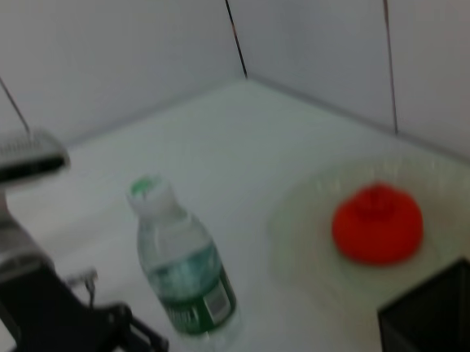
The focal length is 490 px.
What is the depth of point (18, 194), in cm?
70.4
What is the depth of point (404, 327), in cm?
31.0
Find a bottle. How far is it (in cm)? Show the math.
Position in the image: (180, 261)
Edge pixels: (148, 280), (215, 247)
Size in pixels = √((215 - 148)² + (280 - 247)²) = 75 px
Actual size ≈ 5.7 cm
Distance = focal length · actual size / size in pixels = 490 · 5.7 / 75 = 37.2 cm
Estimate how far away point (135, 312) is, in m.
0.47
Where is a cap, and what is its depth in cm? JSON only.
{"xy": [151, 197], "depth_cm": 35.2}
